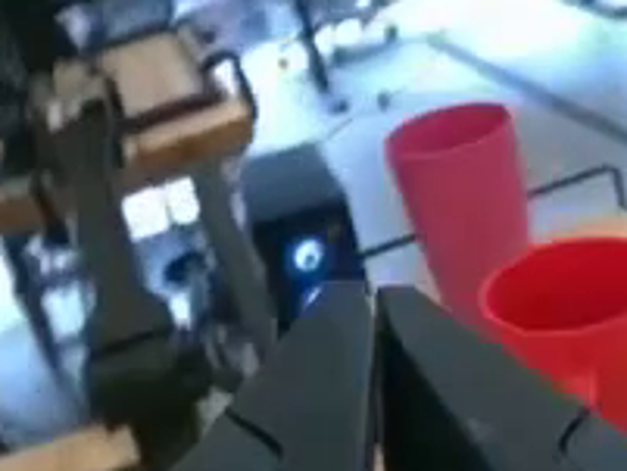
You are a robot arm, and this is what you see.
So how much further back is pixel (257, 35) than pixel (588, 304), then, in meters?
4.27 metres
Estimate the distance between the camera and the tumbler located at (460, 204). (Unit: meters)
0.58 metres
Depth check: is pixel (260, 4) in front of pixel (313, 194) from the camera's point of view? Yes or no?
no
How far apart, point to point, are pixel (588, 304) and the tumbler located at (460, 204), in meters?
0.10 metres
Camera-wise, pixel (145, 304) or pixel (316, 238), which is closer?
pixel (145, 304)
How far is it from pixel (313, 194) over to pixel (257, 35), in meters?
2.65 metres
